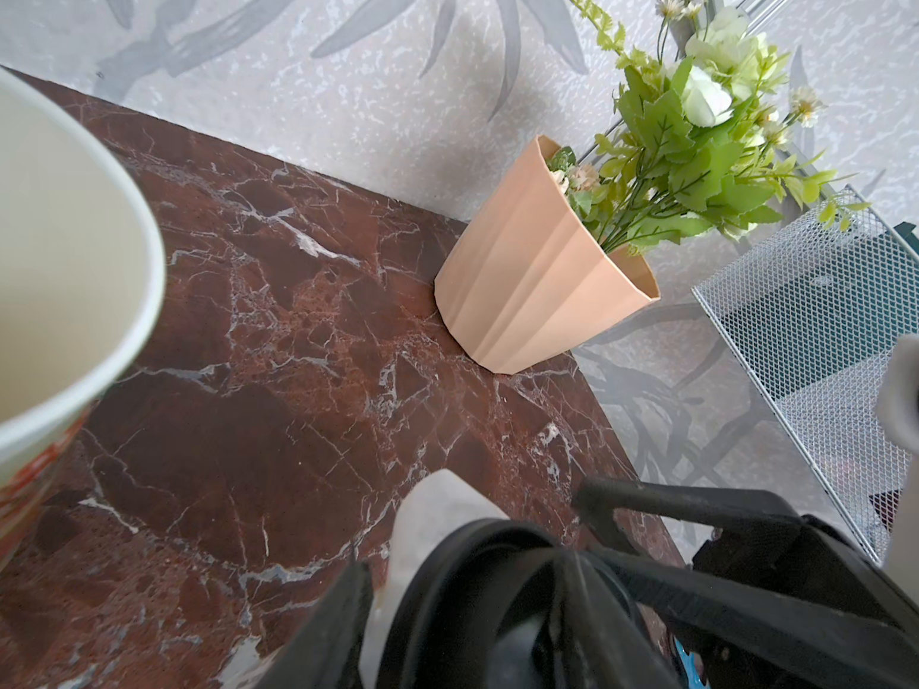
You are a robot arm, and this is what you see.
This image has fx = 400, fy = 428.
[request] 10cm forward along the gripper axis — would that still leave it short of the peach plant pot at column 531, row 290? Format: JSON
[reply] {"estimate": true}
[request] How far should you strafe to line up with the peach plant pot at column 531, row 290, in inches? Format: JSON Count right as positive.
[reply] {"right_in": 2.5}
